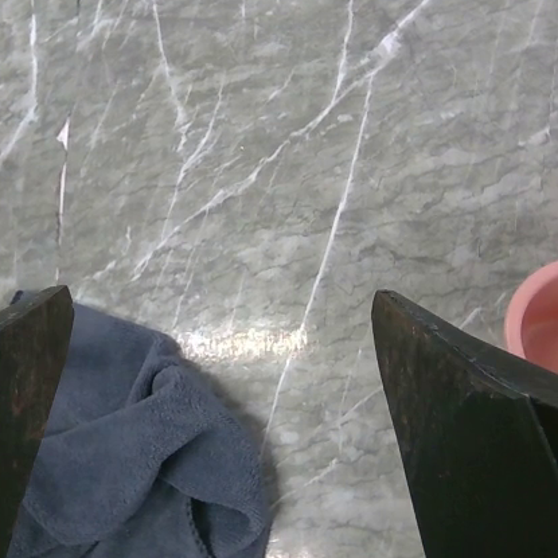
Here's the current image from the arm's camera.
Q: need to line the fingers up with the dark cloth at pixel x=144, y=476, which way, left or right?
A: left
